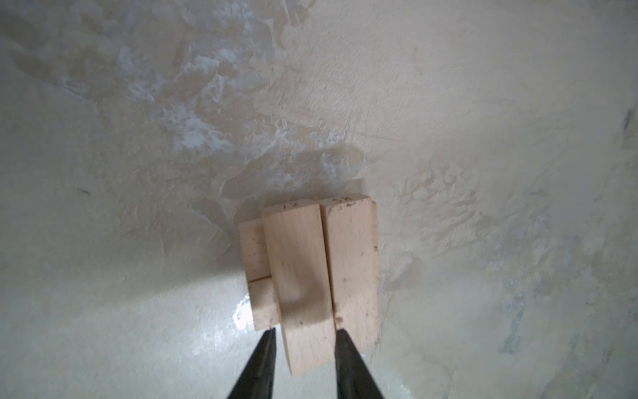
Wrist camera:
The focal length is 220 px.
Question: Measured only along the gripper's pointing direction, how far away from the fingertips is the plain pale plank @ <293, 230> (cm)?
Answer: Approximately 1.9 centimeters.

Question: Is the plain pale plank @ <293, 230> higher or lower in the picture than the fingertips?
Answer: The plain pale plank @ <293, 230> is higher in the picture.

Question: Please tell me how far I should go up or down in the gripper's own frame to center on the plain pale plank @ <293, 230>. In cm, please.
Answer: Shift 3.0 centimeters up to line up.

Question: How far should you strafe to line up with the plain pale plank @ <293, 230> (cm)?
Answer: Roughly 0.5 centimeters left for the plain pale plank @ <293, 230>.

